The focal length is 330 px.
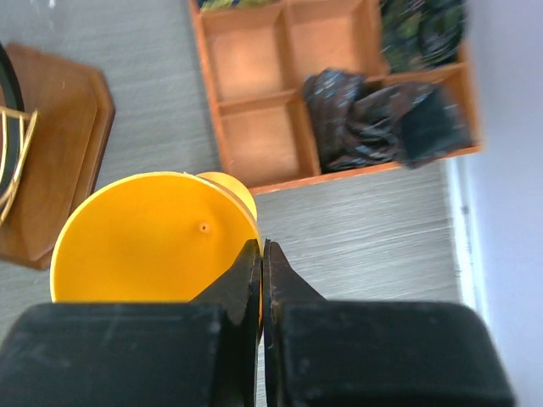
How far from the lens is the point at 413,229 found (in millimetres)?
382

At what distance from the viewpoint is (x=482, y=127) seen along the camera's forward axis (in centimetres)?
38.6

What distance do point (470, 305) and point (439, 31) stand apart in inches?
12.04

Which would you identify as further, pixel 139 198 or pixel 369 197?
pixel 369 197

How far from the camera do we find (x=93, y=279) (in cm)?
13.9

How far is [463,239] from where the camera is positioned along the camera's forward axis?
39.0cm

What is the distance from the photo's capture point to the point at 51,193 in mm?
337

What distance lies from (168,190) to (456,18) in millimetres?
322

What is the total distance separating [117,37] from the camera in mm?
346

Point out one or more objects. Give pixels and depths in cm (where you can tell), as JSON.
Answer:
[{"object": "grey table", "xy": [356, 229], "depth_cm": 37.7}, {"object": "pale wall", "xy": [509, 170], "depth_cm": 36.0}, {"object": "wine glass rack", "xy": [64, 127]}, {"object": "orange-brown compartment tray", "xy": [254, 140], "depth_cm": 35.8}, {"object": "upright yellow wine glass", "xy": [144, 237]}]

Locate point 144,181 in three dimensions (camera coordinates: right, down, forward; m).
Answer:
(-0.049, -0.011, 0.133)

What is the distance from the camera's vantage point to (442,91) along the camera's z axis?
0.28 meters

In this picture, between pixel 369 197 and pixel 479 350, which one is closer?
pixel 479 350

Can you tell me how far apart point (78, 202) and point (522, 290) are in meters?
0.50

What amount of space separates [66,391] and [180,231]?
142 millimetres

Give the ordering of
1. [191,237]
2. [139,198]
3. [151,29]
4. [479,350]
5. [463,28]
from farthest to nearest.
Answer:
[151,29], [463,28], [191,237], [139,198], [479,350]

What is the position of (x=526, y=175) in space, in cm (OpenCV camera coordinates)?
(27.1, -3.3, 34.4)

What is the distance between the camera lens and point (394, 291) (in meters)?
0.38
